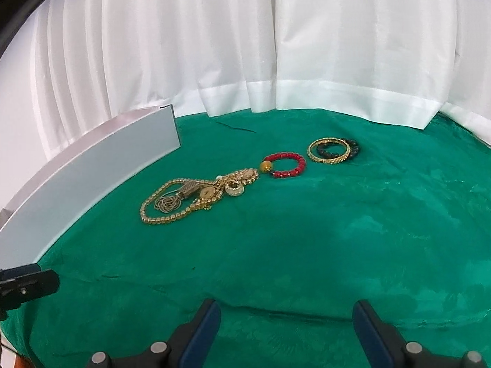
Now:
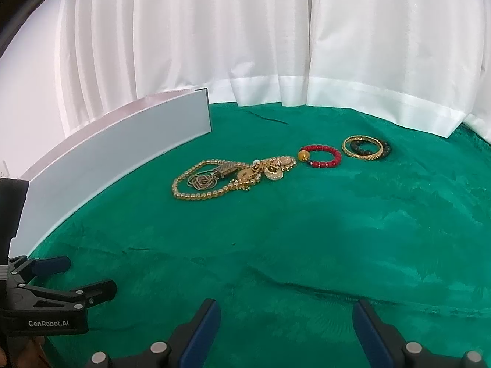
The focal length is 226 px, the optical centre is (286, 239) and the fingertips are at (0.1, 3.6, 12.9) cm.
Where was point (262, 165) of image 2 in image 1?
[223, 181]
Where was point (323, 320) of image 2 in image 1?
[274, 341]
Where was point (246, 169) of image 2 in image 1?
[208, 187]
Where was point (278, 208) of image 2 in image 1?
[237, 226]
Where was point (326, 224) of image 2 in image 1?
[283, 240]
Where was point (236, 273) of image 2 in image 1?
[193, 298]
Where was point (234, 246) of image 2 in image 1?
[193, 270]
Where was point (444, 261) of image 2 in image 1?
[413, 268]
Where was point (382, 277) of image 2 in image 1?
[340, 292]
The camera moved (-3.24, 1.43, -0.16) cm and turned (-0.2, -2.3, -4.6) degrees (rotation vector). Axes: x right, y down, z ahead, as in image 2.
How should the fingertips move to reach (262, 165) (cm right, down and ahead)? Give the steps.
Same point in image 1: (223, 181)
Lens distortion: too large to triangulate
Depth ≈ 28.2 cm
Right of the camera ≈ -3.1 cm
Down from the camera ≈ -9.6 cm
Offset = (right, down, depth) - fingertips = (-3.1, -9.6, 28.2) - (0.1, 3.6, 12.9) = (-3.2, -13.2, 15.3) cm
If I closed now, would that point be between the fingertips? no
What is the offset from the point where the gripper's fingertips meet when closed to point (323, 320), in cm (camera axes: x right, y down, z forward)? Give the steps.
Same point in image 1: (274, 341)
Lens distortion: small
Corrected for the turn = (274, 341) rotated by (0.2, 2.3, 4.6) degrees = (275, 339)
Parallax in x = 275 - 323 = -48 px
Pixels from centre = 275 - 286 = -11 px
Depth = (focal length · move right - pixels from centre · move ahead) / parallax = (226 · (-3.24) - (-11) · (-0.16)) / (-48) = (-732.24 - 1.76) / (-48) = -734 / (-48) = 15.3 cm
Right of the camera ≈ 2.6 cm
Down from the camera ≈ 5.8 cm
Offset = (right, down, depth) - fingertips = (2.6, 5.8, 15.3) - (0.1, 3.6, 12.9) = (2.5, 2.2, 2.4) cm
If I closed now, would that point be between the fingertips? no
